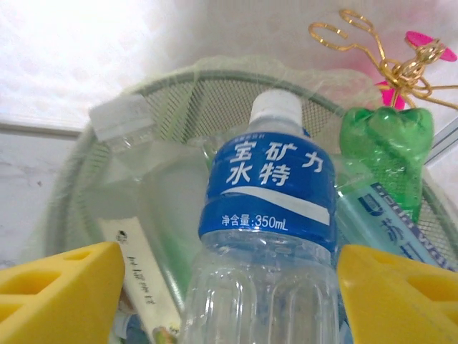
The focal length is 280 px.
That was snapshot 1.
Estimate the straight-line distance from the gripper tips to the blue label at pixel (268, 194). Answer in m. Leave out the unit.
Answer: 0.030
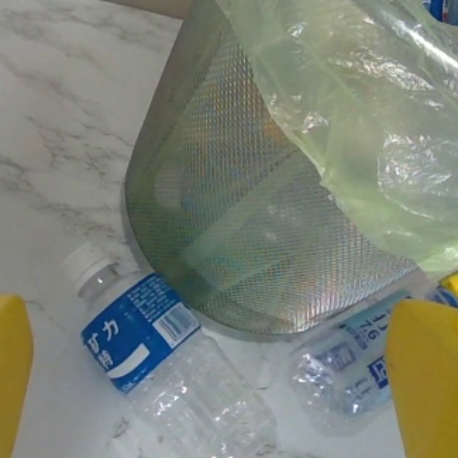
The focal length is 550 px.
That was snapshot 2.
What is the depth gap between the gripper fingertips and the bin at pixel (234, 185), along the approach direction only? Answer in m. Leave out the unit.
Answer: 0.199
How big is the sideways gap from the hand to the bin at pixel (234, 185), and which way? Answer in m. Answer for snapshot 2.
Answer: 0.013 right
